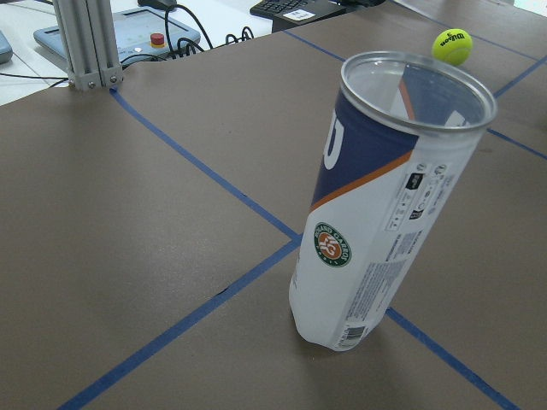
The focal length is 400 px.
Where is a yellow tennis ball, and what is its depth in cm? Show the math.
Pixel: (453, 44)
Edge pixels: (436, 39), (470, 52)
Size in the image = sqrt((470 - 436)^2 + (52 - 39)^2) = 36 px
Physical size ≈ 6.4 cm
Distance = focal length * physical size / size in the image = 400 * 6.4 / 36 = 71.1 cm
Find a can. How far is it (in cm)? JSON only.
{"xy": [422, 131], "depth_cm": 16.6}
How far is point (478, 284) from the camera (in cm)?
38.1
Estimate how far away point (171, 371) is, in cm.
28.9
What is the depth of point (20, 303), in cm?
31.3
